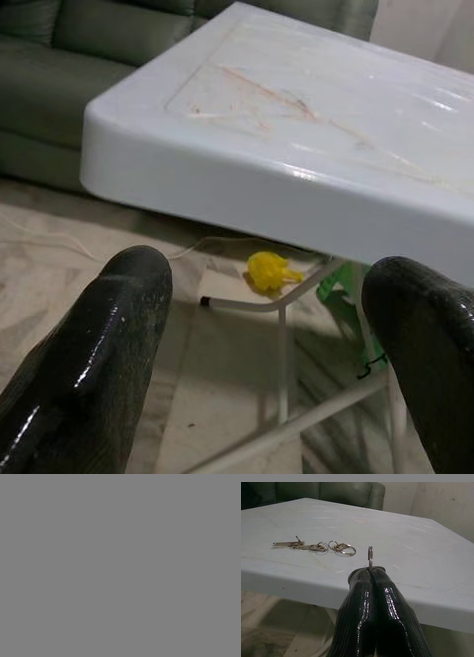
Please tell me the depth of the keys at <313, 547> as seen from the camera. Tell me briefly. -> 271 mm or so.
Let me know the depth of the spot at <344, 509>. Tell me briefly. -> Approximately 715 mm.
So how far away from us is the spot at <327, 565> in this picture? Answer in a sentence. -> That's 221 mm.
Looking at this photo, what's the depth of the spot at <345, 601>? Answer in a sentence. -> Its depth is about 67 mm.
